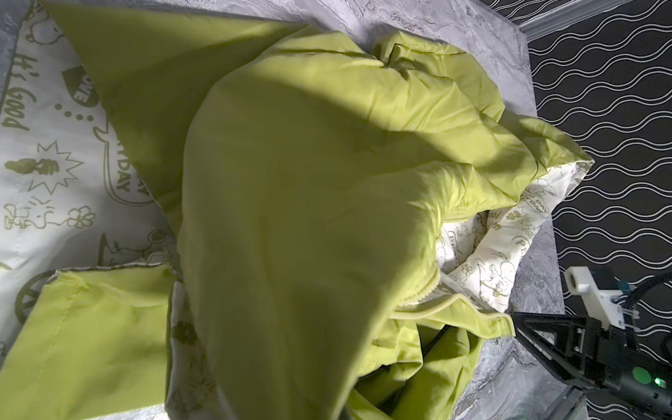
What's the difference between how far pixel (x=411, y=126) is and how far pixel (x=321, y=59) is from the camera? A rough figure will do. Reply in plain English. That's about 3 inches.
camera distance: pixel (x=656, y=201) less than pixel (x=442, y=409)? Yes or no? No
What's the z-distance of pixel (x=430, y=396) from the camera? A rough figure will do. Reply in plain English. It's about 12 inches away.
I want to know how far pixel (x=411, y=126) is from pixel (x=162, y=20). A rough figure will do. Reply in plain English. The distance is about 10 inches.
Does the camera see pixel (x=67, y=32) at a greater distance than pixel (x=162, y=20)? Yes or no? No
